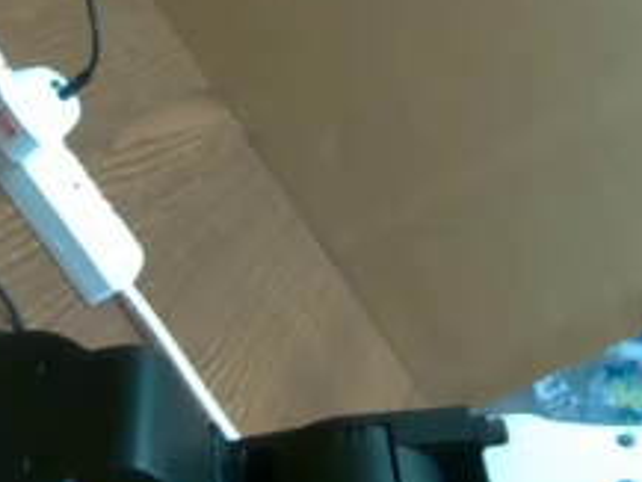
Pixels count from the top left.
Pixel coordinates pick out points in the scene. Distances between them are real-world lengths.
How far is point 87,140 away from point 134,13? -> 23.9 cm
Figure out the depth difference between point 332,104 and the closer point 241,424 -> 24.7 cm
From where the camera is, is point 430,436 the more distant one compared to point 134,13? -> no
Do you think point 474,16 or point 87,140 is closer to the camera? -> point 87,140
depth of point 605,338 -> 96.3 cm
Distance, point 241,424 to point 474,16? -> 43.4 cm
